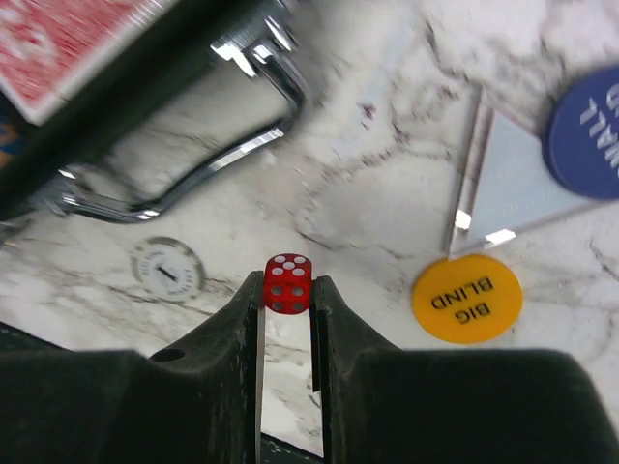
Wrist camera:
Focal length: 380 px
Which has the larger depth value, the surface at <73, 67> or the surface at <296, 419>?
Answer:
surface at <296, 419>
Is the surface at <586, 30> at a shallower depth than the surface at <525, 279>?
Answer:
yes
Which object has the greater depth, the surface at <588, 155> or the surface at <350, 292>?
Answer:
surface at <350, 292>
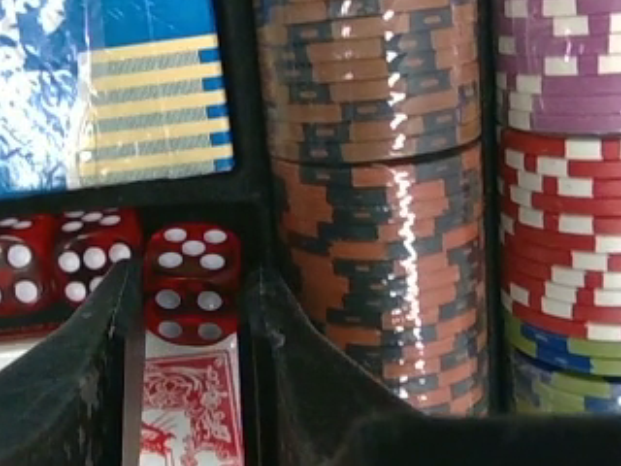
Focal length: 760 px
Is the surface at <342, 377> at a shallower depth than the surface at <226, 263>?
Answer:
yes
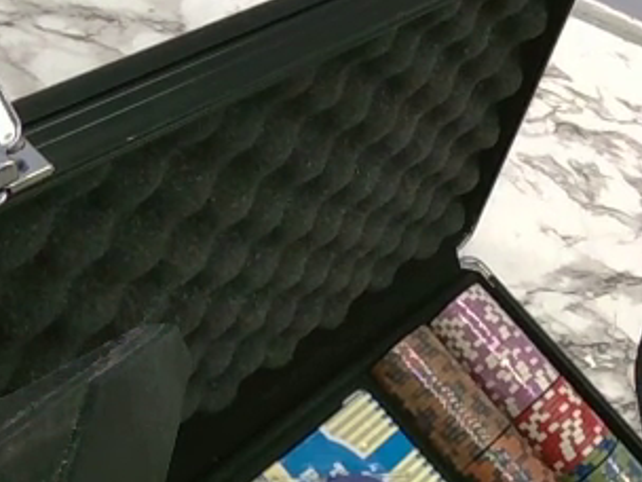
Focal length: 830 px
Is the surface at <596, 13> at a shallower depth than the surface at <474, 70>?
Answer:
no
